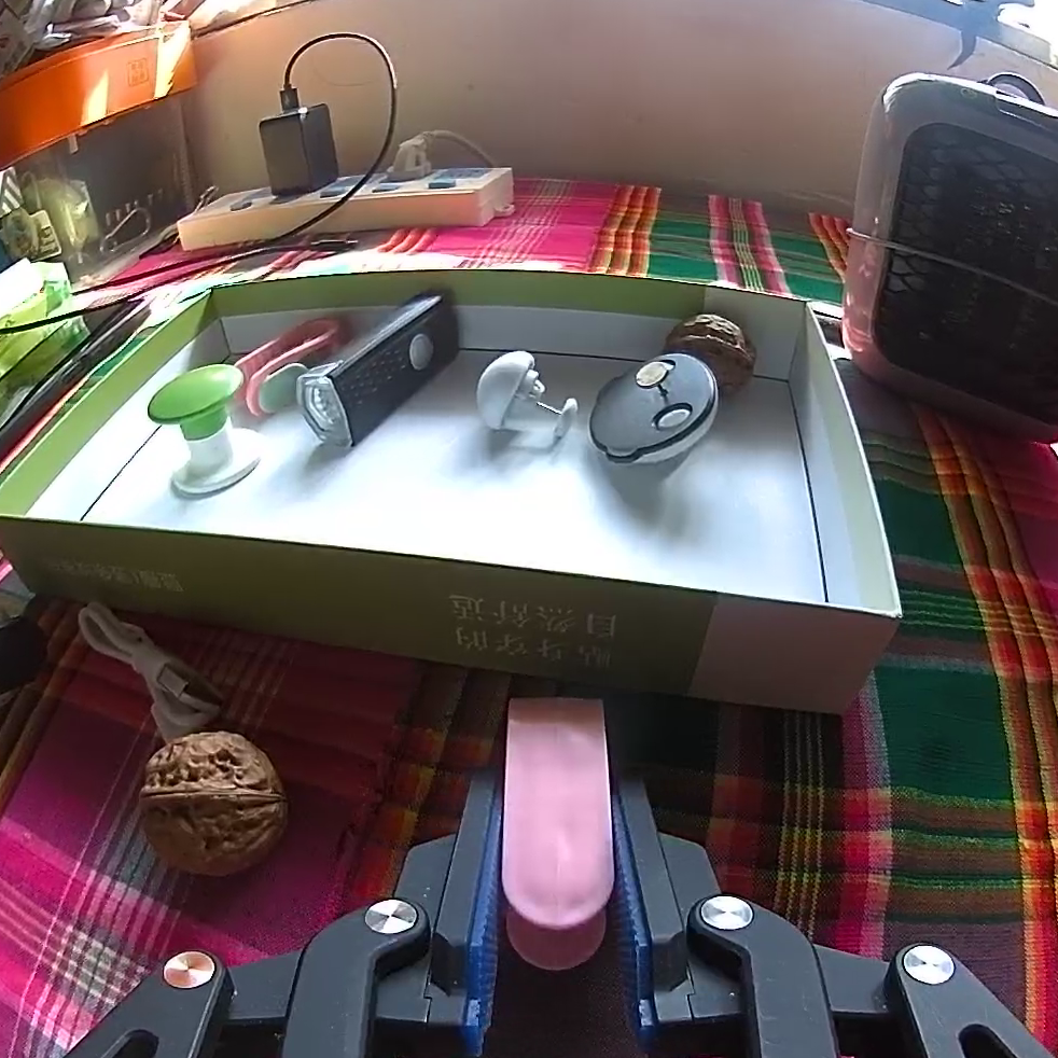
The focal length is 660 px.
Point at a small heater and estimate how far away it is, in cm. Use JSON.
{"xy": [1004, 232], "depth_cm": 15.7}
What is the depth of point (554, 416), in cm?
21.2
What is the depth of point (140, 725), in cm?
14.2
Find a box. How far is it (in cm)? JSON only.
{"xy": [418, 514], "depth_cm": 18.5}
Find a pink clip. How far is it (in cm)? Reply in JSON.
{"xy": [555, 742], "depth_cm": 11.4}
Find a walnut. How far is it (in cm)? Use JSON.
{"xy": [214, 810], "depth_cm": 10.9}
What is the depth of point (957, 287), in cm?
18.1
